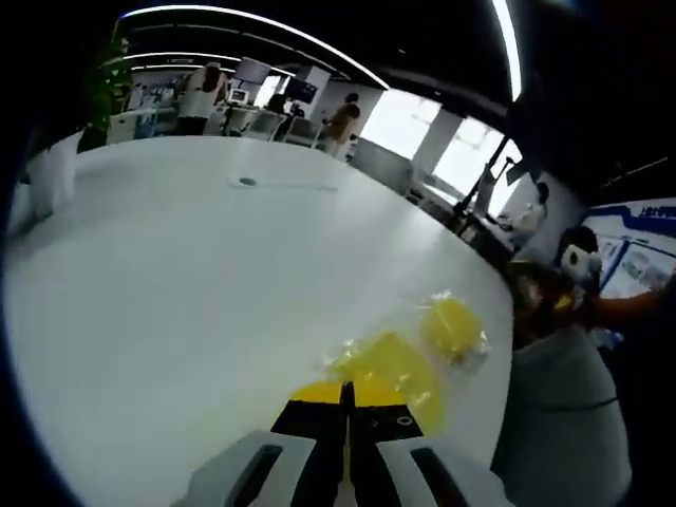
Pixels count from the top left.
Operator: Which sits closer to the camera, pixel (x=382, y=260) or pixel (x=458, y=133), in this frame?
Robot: Pixel (x=382, y=260).
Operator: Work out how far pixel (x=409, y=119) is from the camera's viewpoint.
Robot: Around 3.99 m.
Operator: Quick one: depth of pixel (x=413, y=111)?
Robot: Around 3.86 m.
